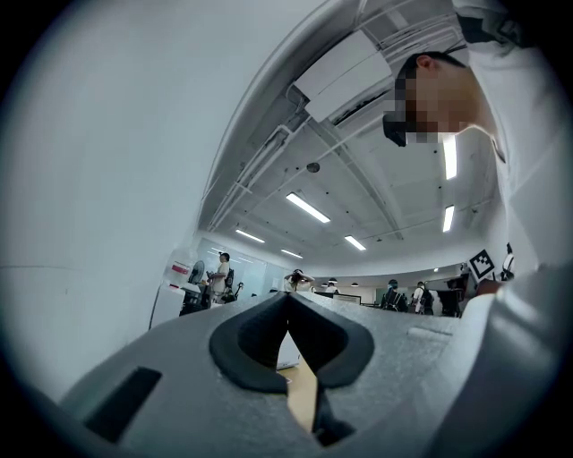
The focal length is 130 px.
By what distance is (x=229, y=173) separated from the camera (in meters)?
3.301

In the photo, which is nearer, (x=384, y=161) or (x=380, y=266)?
(x=384, y=161)

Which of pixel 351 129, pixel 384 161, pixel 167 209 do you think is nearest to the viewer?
pixel 167 209

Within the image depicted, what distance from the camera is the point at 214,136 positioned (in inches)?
29.32

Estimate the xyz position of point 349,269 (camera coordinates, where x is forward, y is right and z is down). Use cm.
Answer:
(509.7, 255.7, 179.5)

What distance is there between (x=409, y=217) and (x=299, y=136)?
387.3 cm

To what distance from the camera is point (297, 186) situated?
11.361 feet

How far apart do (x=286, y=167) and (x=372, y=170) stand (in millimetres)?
1883

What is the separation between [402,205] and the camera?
9.628 feet

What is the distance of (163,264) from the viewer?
103.0cm

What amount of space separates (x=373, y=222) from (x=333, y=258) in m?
2.472

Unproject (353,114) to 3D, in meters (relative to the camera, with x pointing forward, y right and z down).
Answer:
(1.167, 0.739, -1.246)

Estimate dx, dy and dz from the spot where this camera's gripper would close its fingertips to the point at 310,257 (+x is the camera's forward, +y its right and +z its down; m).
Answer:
(6.321, 1.119, 1.472)

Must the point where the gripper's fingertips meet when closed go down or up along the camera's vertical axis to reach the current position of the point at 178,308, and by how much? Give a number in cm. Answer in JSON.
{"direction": "down", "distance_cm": 86.6}

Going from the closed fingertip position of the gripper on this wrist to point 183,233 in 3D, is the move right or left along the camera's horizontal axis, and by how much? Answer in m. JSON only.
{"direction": "left", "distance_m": 1.565}

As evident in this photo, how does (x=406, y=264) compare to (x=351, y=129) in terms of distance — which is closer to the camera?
(x=351, y=129)

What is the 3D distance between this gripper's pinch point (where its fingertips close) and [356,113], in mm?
1832

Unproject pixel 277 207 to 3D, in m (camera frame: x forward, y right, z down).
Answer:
(4.627, -0.346, -0.626)

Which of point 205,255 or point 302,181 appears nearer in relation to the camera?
point 302,181

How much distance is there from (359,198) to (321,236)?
9.100 ft

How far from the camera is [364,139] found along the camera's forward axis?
6.221ft

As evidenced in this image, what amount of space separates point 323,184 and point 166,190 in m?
3.190

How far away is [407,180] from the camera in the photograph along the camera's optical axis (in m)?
2.281

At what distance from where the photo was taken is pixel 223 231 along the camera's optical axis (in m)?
5.326

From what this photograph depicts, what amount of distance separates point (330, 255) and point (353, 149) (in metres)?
4.711

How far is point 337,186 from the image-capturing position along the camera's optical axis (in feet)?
10.354

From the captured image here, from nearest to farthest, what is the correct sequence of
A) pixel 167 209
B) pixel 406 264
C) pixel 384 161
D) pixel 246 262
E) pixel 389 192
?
1. pixel 167 209
2. pixel 384 161
3. pixel 389 192
4. pixel 406 264
5. pixel 246 262
